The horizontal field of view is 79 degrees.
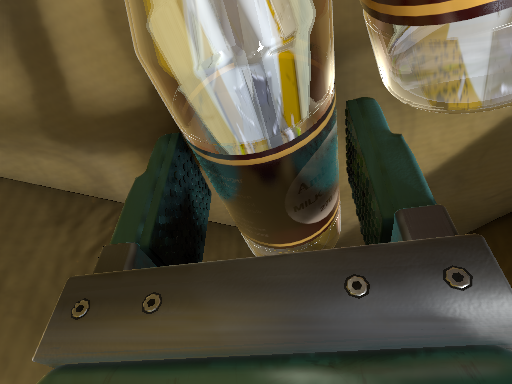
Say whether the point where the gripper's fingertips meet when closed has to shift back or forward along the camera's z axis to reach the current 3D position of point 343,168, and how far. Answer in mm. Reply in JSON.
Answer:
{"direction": "forward", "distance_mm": 44}

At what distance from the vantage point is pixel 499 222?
0.217 meters

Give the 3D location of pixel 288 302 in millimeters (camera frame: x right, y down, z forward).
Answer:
(6, 22, 61)

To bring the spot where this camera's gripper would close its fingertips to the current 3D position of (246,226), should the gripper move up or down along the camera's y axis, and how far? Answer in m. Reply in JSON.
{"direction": "down", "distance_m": 0.030}

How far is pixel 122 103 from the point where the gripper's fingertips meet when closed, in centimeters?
6.8

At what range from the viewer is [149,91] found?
5.19 inches

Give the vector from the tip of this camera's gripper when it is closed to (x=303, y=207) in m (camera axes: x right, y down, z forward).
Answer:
(0.012, 0.022, -0.016)

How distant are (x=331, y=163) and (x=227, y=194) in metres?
0.039

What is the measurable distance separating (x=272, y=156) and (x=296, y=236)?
1.99 inches

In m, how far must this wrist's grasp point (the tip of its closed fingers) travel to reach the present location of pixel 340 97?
0.040

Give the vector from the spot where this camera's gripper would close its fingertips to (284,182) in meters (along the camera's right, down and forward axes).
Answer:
(0.004, 0.013, -0.030)

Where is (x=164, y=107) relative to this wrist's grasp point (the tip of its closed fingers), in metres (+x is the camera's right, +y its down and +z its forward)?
(-0.046, -0.021, 0.008)

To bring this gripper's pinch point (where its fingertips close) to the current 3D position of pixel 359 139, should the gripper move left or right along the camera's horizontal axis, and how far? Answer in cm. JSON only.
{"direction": "right", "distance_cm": 2.6}

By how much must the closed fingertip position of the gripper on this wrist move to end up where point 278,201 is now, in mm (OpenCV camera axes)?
(2, 19, -22)

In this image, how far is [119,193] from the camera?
0.626 ft

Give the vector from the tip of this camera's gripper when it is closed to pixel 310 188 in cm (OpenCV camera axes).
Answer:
(1.4, 1.5, -2.2)

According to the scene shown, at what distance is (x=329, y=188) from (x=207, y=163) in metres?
0.048

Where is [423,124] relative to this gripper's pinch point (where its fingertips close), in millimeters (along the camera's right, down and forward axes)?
(74, -16, 18)

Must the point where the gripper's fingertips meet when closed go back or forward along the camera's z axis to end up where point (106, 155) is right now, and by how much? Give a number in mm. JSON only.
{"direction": "forward", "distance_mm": 33}

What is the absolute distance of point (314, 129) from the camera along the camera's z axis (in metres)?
0.090
